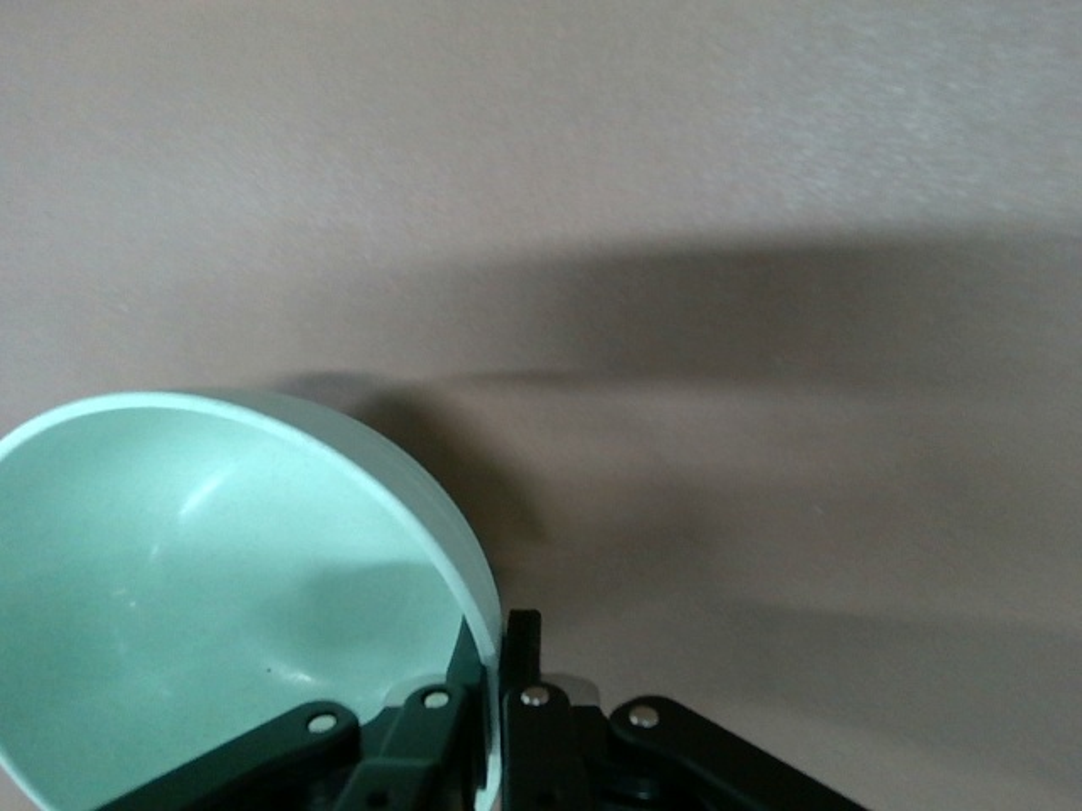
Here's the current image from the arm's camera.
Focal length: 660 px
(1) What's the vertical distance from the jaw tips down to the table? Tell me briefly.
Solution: The fingertips are 0.016 m off the table.
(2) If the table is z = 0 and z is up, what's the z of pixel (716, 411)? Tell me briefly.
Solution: Measured up from the table, pixel (716, 411) is at 0.000 m.
